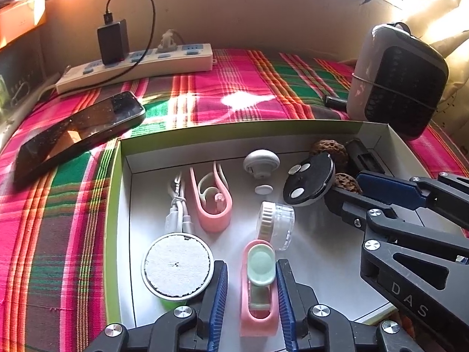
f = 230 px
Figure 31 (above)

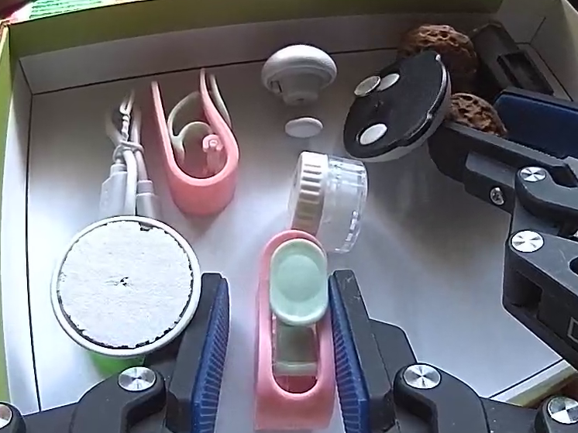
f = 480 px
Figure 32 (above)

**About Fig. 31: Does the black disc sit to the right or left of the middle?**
right

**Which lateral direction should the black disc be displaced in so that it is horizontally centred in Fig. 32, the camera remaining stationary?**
left

